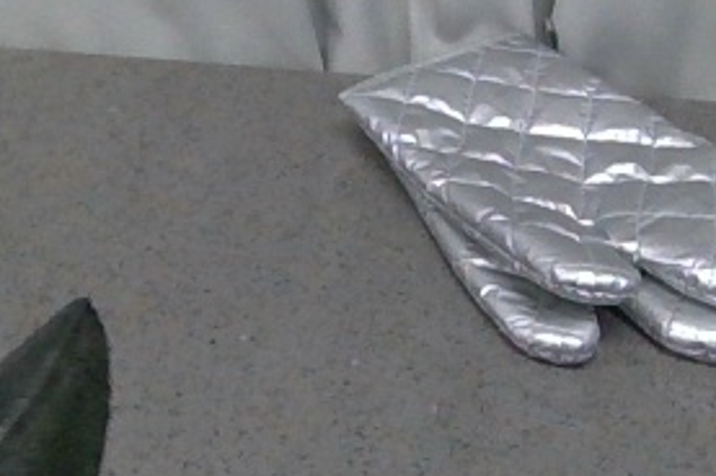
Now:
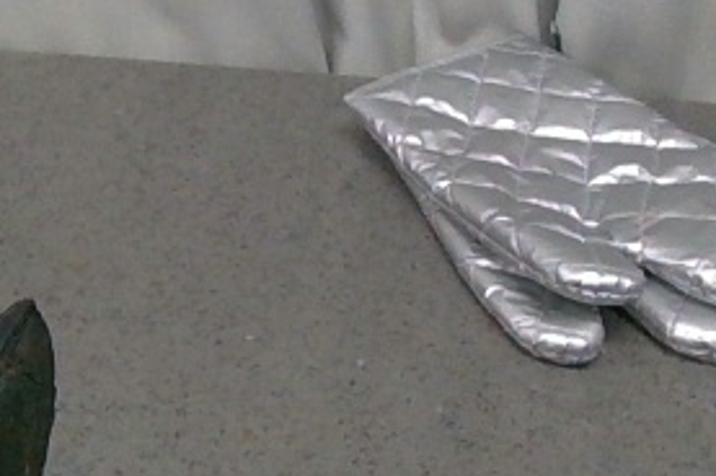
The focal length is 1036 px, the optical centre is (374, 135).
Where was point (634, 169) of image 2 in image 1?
[630, 168]
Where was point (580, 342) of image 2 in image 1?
[575, 342]
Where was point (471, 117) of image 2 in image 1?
[467, 115]
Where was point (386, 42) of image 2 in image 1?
[381, 40]
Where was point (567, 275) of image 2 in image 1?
[562, 275]
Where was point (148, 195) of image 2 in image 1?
[142, 193]
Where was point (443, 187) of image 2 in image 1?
[438, 186]
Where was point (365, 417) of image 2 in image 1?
[360, 418]
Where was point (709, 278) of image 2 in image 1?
[705, 277]
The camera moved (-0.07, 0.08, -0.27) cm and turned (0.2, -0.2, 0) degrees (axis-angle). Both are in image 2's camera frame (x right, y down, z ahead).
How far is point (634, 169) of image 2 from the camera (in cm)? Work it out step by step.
In image 1: (630, 168)
Lens distortion: small
Without the rotation = (630, 168) rotated by (-0.2, 0.2, 0) degrees = (634, 172)
Shift in y = 172 - 169 = 3 px, too small to triangulate
Depth ≈ 56.8 cm
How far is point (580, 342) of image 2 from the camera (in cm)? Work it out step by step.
In image 1: (575, 342)
Lens distortion: small
Without the rotation = (575, 342) rotated by (-0.2, 0.2, 0) degrees = (579, 346)
Shift in y = 346 - 342 = 4 px, too small to triangulate
Depth ≈ 48.2 cm
